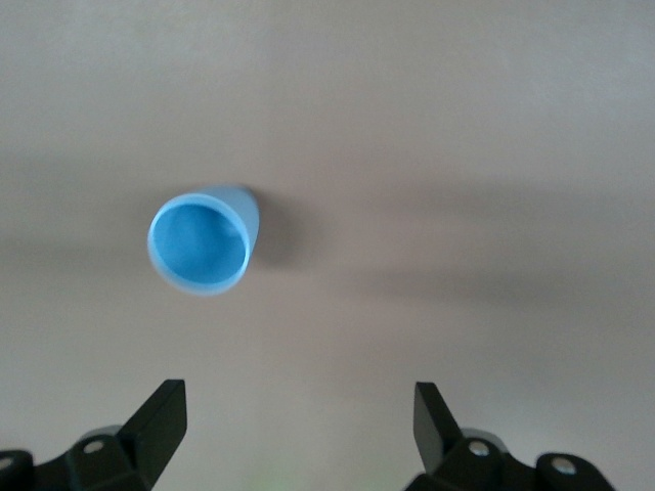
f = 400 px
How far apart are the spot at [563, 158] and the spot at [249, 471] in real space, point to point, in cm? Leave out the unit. 53.2
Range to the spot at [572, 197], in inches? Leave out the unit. 15.3
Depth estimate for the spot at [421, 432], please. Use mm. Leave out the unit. 137
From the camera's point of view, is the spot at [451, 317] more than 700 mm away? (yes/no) no
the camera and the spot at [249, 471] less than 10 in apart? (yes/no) no
